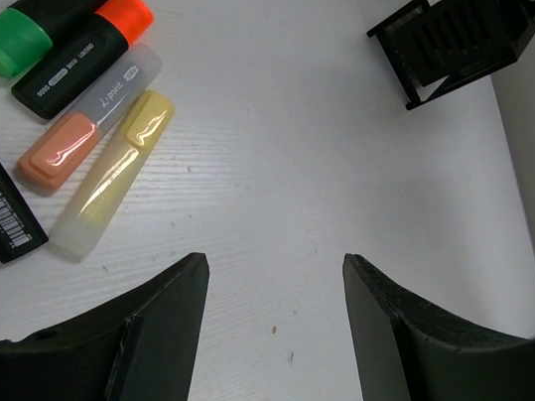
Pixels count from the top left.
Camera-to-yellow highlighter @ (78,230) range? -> 0.221 meters
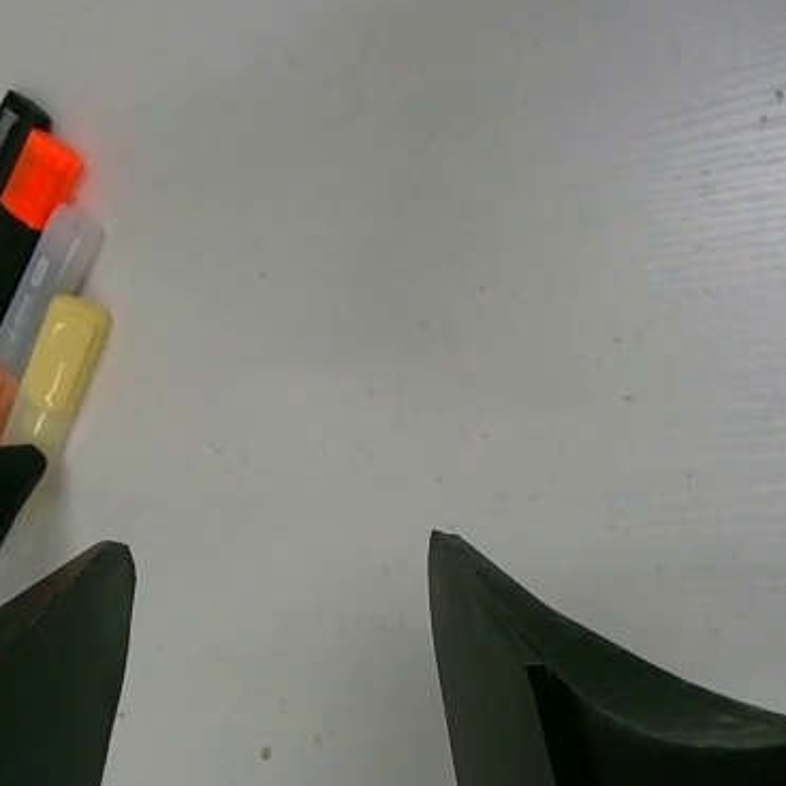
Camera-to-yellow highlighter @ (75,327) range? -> 0.330 meters
